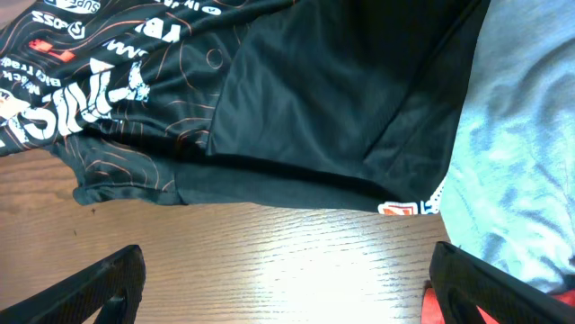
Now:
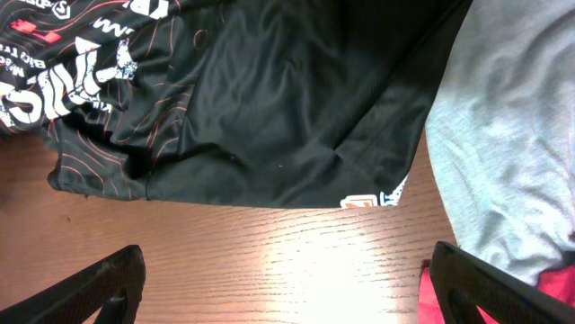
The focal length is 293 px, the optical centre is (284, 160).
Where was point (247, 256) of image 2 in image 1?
[251, 273]
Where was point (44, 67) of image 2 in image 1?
[59, 86]
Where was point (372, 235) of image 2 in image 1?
[375, 254]
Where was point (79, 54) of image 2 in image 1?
[93, 74]
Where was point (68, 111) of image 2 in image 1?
[81, 128]
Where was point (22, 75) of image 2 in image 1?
[38, 93]
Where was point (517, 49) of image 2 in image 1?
[514, 77]
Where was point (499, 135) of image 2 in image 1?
[498, 159]
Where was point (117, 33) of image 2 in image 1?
[130, 55]
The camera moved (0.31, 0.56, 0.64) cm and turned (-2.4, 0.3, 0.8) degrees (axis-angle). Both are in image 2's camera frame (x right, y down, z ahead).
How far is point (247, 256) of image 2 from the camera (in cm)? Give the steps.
Same point in image 1: (251, 273)
Lens distortion: small
Without the rotation = (251, 273) rotated by (2.4, -0.3, -0.8) degrees = (251, 260)
Shift in x = 251 − 247 = 4 px, too small to triangulate
Estimated depth ≈ 24.7 cm
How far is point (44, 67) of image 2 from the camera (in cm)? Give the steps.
Same point in image 1: (59, 86)
Lens distortion: small
Without the rotation = (59, 86) rotated by (2.4, -0.3, -0.8) degrees = (53, 76)
Shift in x = 53 − 44 = 9 px, too small to triangulate
Estimated depth ≈ 25.7 cm
